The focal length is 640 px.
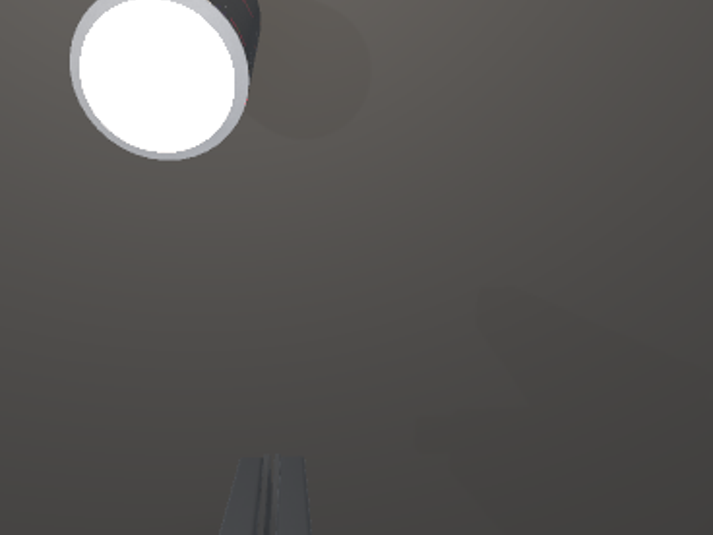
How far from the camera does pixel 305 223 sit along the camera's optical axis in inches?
14.18

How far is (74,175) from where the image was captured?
332 millimetres

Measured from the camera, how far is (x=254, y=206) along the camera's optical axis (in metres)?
0.352

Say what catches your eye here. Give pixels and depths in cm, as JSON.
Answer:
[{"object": "can", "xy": [169, 59], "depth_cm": 18.3}]

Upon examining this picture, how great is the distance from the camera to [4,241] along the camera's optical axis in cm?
34.6

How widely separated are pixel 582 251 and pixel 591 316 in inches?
1.98

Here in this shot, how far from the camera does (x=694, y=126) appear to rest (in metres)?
0.357

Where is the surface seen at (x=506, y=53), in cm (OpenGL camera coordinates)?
(7.6, 10.9, -32.6)

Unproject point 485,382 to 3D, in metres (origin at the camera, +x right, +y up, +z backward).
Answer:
(0.085, -0.077, -0.430)

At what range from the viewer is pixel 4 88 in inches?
12.08

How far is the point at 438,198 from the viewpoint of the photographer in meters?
0.361

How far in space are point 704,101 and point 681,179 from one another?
0.044m

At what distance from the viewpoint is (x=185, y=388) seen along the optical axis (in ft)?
1.337
